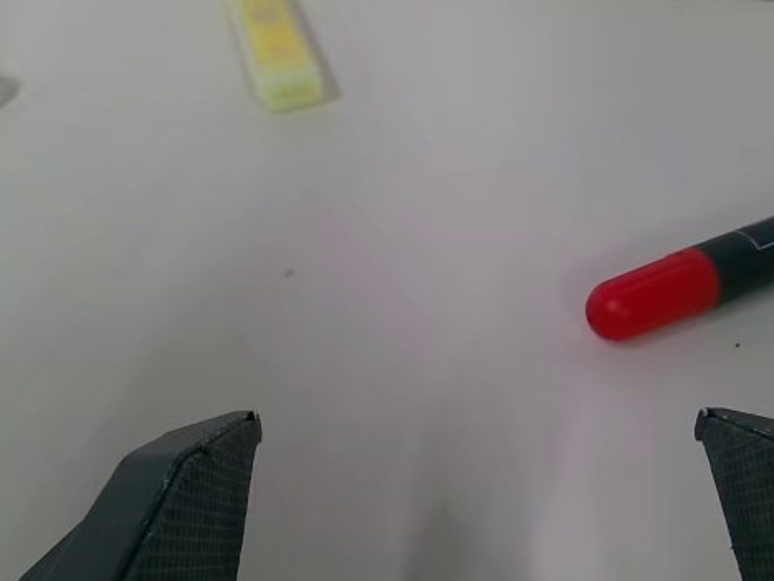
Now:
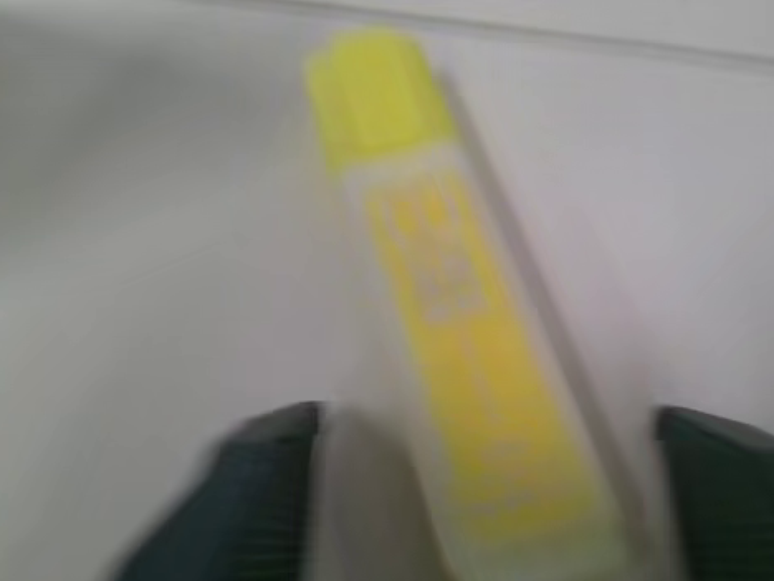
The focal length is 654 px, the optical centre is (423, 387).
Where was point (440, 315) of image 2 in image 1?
[257, 19]
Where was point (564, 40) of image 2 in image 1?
out of view
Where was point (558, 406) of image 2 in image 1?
[295, 41]
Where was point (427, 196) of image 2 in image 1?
out of view
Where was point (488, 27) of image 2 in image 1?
out of view
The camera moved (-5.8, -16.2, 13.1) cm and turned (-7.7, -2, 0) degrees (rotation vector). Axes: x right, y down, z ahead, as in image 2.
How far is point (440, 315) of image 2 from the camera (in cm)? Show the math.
Same point in image 1: (257, 19)
Lens distortion: small
Without the rotation = (257, 19) rotated by (7.7, 2, 0) degrees = (267, -103)
Shift in y = -103 - 315 = -418 px
Pixels from centre = -103 - 387 = -490 px
Depth = (focal length * move down - pixels from centre * move ahead) / shift = (654 * (-16.2) - (-490) * 13.1) / (-418) = (-10594.8 - (-6419)) / (-418) = -4175.8 / (-418) = 10.0 cm
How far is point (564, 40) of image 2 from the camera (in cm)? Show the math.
Same point in image 1: out of view, so can't triangulate
Depth ≈ 14.6 cm
